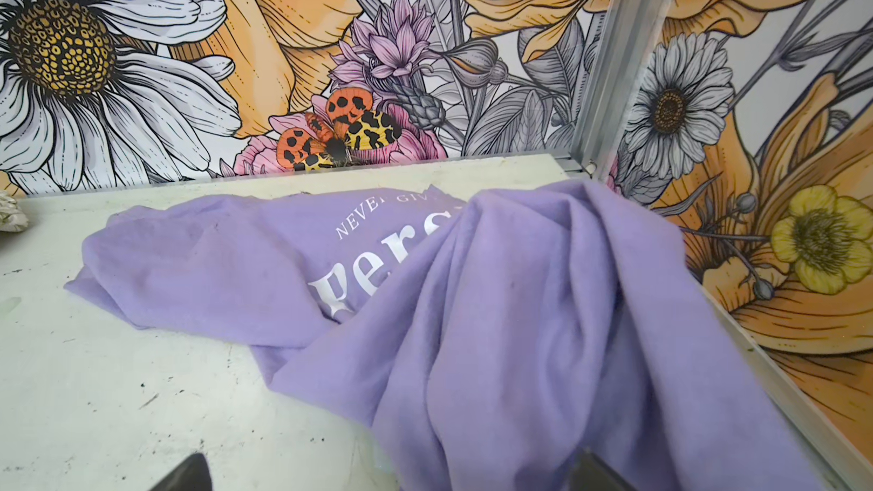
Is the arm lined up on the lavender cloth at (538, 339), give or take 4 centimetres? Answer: No.
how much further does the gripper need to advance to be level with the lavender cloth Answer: 5.3 centimetres.
